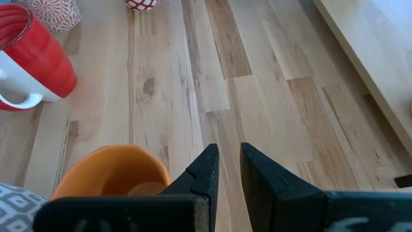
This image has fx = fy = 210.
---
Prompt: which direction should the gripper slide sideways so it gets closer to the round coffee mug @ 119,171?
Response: left

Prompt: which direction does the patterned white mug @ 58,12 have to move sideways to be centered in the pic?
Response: right

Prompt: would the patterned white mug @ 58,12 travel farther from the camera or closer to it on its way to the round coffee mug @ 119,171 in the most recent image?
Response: closer

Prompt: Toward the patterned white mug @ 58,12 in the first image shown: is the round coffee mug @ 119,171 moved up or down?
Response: up

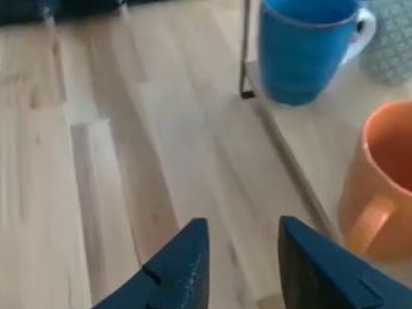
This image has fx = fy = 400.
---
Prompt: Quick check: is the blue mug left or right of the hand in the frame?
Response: right

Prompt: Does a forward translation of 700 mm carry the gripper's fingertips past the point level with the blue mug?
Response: Yes.

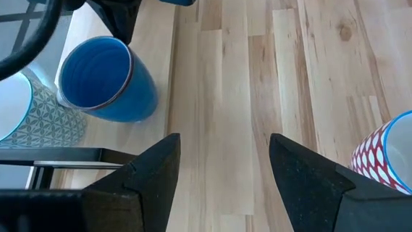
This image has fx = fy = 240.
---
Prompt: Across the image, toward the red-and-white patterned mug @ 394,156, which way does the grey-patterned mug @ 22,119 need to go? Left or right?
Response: right

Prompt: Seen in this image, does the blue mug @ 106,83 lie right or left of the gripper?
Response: left

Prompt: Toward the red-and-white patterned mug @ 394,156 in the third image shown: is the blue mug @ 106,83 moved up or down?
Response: down

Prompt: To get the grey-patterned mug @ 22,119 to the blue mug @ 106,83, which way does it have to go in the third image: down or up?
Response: up

